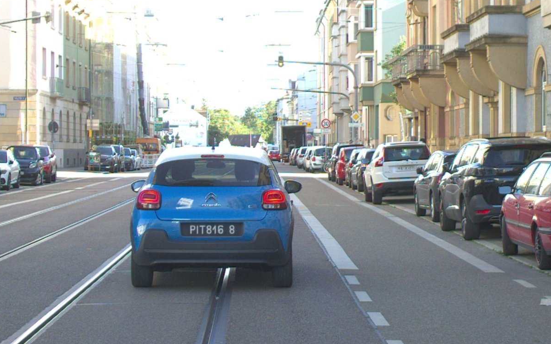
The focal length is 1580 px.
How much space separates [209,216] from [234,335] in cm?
292

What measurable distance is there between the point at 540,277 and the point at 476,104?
37.7 m

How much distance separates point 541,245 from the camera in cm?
2060

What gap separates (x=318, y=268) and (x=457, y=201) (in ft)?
32.2

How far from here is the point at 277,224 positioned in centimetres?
1562

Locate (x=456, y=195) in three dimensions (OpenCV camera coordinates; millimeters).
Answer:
(3331, 422, 28982)

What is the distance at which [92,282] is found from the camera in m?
17.5

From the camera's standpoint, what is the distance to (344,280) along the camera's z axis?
17.6 m

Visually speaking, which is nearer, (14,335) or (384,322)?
(14,335)

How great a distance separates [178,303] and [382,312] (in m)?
2.05

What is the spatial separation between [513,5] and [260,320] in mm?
33422

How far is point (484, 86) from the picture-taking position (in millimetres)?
49065

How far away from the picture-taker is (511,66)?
1679 inches

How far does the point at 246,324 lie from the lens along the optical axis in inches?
524

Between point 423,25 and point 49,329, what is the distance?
63888 millimetres

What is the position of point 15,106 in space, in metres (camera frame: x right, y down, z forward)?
(-12.48, -3.16, 75.83)

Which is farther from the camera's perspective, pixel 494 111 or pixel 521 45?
pixel 494 111

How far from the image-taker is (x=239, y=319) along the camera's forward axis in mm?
13847

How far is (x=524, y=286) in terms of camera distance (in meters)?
17.4

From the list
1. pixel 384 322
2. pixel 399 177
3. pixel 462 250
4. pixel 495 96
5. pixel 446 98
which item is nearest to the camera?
pixel 384 322

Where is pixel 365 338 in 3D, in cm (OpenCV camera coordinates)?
(71, 131, 1243)

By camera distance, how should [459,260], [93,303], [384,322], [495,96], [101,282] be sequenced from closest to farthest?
1. [384,322]
2. [93,303]
3. [101,282]
4. [459,260]
5. [495,96]

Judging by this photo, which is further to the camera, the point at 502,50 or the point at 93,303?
the point at 502,50
